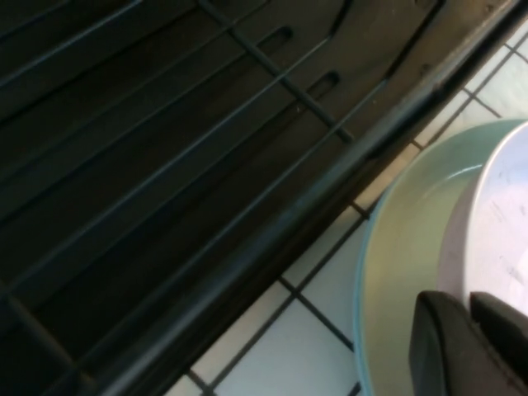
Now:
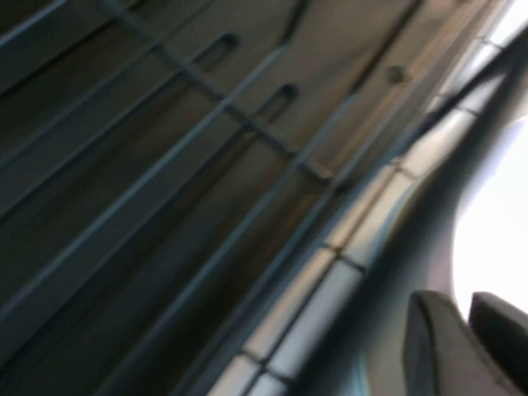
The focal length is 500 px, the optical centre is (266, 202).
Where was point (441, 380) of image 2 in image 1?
on the gripper
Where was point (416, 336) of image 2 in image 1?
on the gripper
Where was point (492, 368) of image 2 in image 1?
on the gripper
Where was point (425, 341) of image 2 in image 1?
on the gripper
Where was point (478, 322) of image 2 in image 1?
on the gripper
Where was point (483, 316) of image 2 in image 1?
on the gripper
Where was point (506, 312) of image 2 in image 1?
on the gripper
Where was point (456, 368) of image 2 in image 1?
on the gripper
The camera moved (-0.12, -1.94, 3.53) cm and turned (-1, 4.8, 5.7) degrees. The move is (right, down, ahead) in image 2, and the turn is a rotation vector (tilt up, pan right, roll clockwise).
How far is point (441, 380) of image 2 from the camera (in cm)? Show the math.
In image 1: it moves with the camera, so can't triangulate
Depth by eye: about 7.8 cm
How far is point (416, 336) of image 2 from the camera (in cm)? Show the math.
In image 1: it moves with the camera, so can't triangulate
Depth by eye: about 10.7 cm
